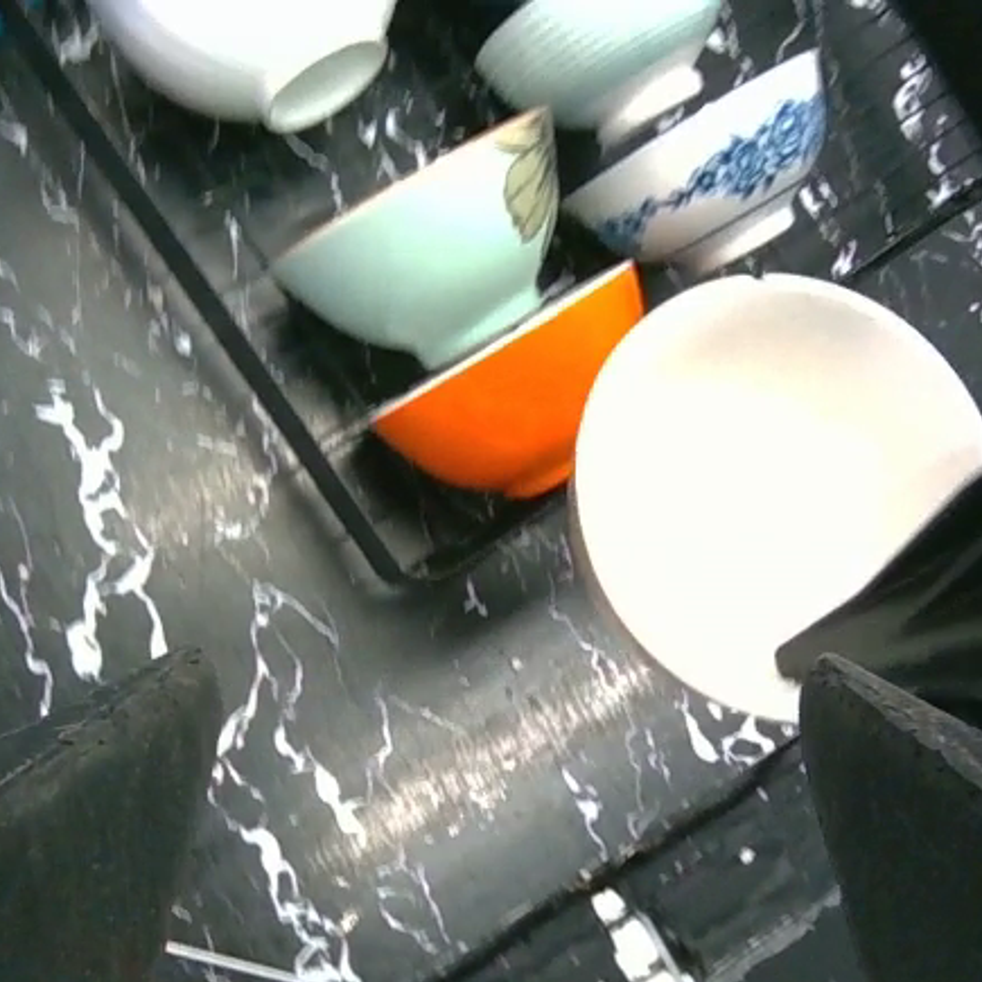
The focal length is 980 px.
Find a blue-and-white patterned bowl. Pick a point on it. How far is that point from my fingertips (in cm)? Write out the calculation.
Where the fingertips would meet: at (506, 667), depth ≈ 14.9 cm
Blue-and-white patterned bowl: at (689, 204), depth ≈ 37.8 cm
Forward = object depth − fingertip depth = 37.8 − 14.9 = 22.9 cm
Right of the fingertips ≈ 6.7 cm
Down from the fingertips ≈ -15.2 cm
Total distance = √(forward² + right² + down²) = √(22.9² + 6.7² + (-15.2)²) = 28.3 cm
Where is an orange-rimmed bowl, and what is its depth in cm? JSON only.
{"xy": [481, 427], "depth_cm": 34.0}
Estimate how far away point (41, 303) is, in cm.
39.0
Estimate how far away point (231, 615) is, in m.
0.40
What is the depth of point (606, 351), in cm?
34.1
